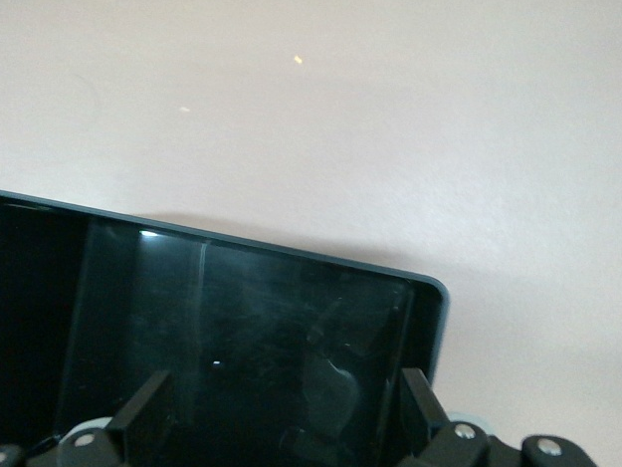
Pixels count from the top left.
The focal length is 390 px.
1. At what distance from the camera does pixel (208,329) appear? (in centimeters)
34 centimeters
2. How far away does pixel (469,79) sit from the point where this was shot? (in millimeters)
310 millimeters
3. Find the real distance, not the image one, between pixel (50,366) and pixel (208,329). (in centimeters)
14 centimeters
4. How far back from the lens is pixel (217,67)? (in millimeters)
348 millimeters
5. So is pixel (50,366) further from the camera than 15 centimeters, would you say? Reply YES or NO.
YES
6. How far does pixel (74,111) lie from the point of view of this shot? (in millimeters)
373 millimeters
